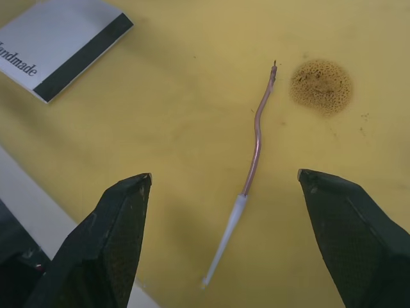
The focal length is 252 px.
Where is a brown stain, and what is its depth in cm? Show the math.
Location: (320, 86)
Edges: (293, 73), (351, 98)
Apparent size = sqrt((351 - 293)**2 + (98 - 73)**2) = 63 px
Physical size ~ 3.7 cm
Depth = focal length * physical size / apparent size = 252 * 3.7 / 63 = 14.8 cm
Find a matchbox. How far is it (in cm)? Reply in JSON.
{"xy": [65, 45], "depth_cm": 17.2}
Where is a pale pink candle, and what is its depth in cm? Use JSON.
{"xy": [257, 145], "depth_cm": 14.2}
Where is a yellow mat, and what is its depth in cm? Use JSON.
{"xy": [160, 128], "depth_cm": 15.0}
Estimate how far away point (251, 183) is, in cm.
13.4
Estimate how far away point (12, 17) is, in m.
0.19
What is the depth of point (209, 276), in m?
0.12
